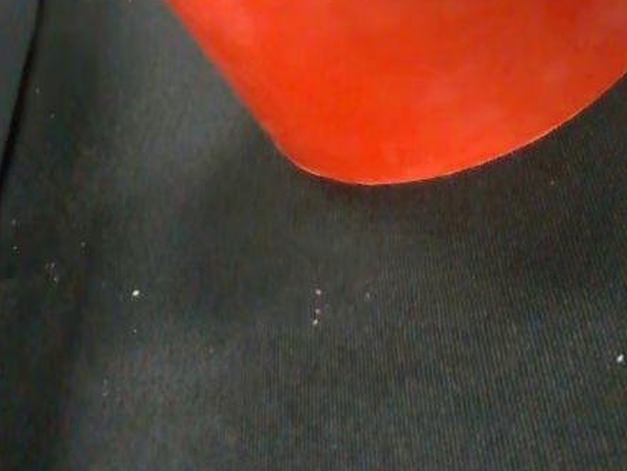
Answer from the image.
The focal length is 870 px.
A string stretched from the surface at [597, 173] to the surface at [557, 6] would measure 0.03 m.
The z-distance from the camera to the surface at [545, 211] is 0.14 m.
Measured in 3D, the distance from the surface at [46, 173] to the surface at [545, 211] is 0.14 m.
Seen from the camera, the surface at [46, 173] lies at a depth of 0.23 m.
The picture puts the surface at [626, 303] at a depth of 0.12 m.
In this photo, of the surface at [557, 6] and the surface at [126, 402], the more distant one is the surface at [126, 402].
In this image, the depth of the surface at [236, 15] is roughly 0.14 m.
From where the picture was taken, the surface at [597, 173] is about 0.14 m away.
